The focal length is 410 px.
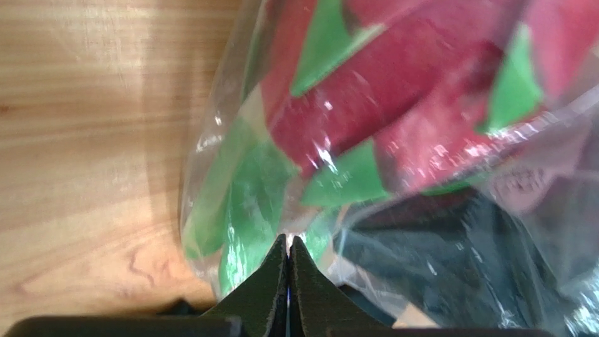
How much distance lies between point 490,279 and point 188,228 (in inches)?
4.78

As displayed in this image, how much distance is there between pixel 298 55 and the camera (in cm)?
12.5

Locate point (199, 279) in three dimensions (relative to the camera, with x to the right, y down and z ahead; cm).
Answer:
(-4.9, 5.5, 19.5)

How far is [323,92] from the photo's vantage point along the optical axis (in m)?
0.124

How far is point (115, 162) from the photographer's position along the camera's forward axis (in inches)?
5.59

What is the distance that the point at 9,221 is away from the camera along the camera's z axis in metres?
0.127

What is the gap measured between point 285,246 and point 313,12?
7.2cm

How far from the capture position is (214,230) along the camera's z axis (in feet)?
0.517

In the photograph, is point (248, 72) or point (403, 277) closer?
point (248, 72)

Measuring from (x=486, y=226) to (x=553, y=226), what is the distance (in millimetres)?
21

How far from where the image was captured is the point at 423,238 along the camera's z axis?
0.525 feet

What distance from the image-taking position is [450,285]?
160 mm

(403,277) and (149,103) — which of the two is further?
(403,277)

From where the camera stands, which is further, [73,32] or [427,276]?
[427,276]

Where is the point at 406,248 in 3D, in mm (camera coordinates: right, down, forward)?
(43, 33, 163)

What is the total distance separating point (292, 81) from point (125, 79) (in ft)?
0.178

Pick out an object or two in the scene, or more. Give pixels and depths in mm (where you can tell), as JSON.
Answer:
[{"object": "pink-red spiky fruit", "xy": [411, 104], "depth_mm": 124}, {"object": "film", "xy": [209, 236]}]

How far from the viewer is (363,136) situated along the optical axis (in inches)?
5.04
